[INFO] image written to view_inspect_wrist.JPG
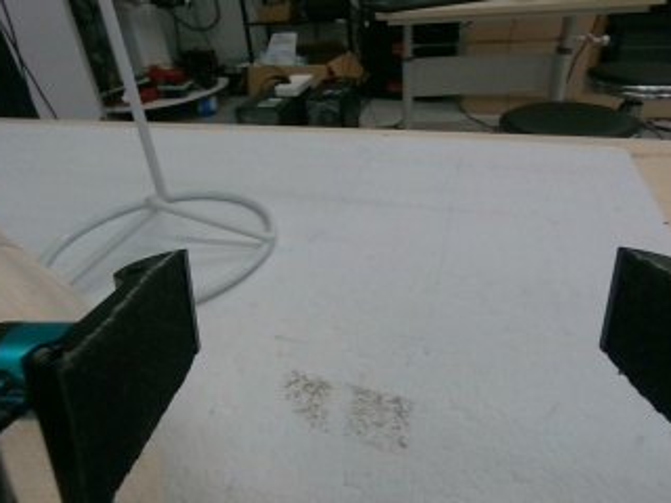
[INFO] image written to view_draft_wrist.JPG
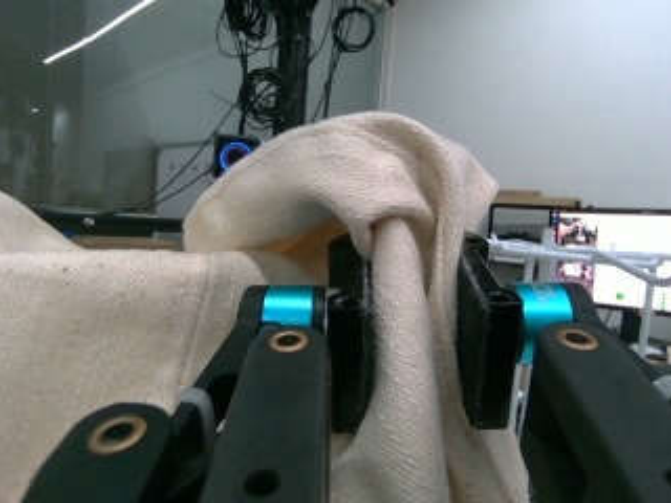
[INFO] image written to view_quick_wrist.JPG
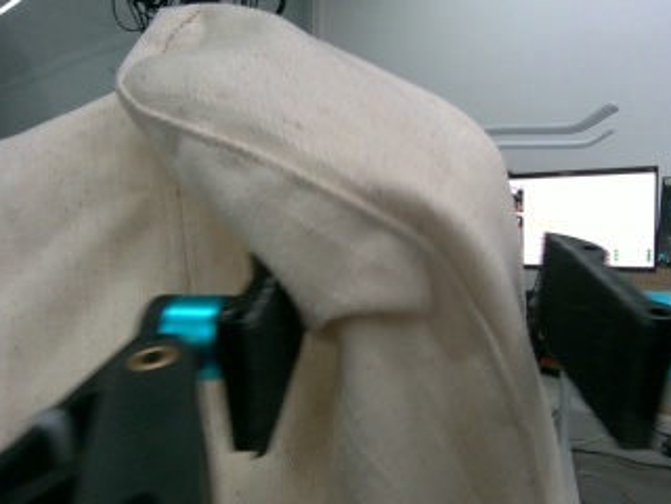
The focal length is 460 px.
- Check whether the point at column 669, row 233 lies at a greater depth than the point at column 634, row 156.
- no
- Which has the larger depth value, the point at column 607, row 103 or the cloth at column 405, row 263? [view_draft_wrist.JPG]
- the point at column 607, row 103
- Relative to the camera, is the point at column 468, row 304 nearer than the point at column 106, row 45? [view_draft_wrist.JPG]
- yes
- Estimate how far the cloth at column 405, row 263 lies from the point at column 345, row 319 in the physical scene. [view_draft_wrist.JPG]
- approx. 0.7 inches
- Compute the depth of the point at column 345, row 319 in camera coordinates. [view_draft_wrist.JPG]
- approx. 3.3 inches
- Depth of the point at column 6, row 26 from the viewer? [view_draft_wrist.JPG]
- approx. 76.4 inches
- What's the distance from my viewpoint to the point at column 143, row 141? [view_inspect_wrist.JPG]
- approx. 9.9 inches
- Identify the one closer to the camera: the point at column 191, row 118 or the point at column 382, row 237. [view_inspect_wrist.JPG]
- the point at column 382, row 237
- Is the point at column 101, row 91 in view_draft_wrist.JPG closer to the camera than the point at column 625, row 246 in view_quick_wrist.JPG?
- no
